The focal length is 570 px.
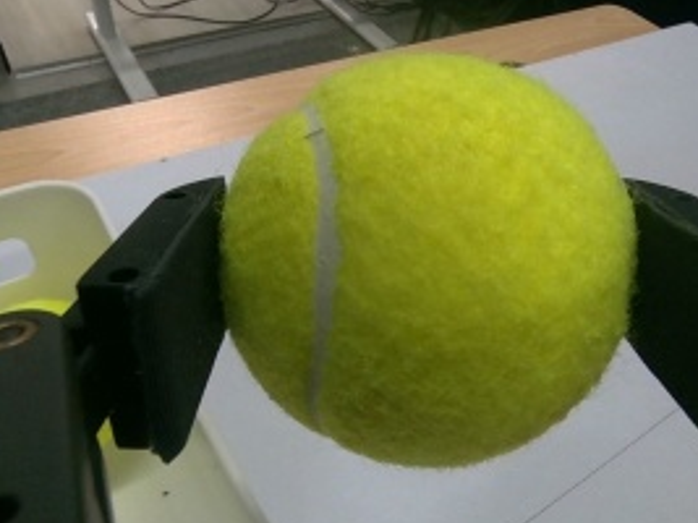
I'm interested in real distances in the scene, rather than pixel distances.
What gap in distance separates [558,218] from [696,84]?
58.1 centimetres

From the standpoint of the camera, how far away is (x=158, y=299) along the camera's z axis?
3.06 inches

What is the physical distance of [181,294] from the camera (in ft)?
0.281

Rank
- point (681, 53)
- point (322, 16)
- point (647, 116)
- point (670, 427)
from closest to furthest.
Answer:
point (670, 427)
point (647, 116)
point (681, 53)
point (322, 16)

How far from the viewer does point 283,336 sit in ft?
0.289

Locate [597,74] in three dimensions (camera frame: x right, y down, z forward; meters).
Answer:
(0.238, -0.179, 0.529)

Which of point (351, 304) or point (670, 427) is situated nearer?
point (351, 304)

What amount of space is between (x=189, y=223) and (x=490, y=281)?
0.157 feet

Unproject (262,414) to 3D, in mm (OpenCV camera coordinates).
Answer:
(-40, 72, 269)

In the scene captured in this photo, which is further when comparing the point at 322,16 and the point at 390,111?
the point at 322,16

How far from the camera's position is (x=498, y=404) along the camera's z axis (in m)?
0.081

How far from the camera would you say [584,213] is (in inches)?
3.22

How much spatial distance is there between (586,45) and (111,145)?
0.499 m

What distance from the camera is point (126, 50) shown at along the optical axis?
1754 mm

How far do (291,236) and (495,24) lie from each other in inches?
78.66

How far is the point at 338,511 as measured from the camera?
0.241m

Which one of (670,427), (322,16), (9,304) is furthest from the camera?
(322,16)

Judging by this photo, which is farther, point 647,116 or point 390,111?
point 647,116

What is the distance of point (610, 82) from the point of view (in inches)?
20.52

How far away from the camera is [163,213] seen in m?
0.096

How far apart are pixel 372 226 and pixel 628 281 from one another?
4.5 cm

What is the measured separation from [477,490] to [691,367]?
0.187 m

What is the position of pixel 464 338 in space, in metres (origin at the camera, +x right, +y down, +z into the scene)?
(0.016, 0.011, 0.077)
